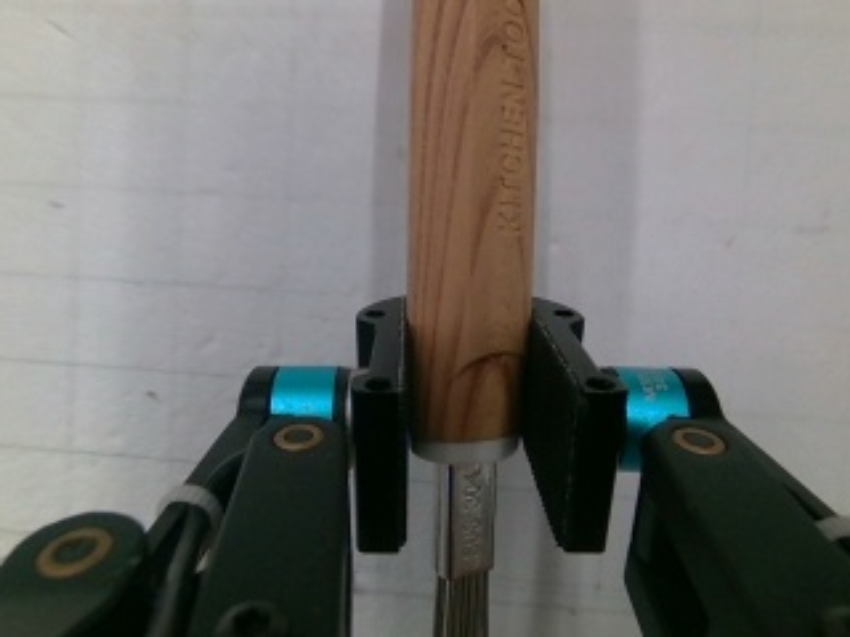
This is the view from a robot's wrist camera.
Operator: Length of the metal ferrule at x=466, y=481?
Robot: 18 mm
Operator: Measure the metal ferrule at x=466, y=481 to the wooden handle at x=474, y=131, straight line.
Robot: 53 mm
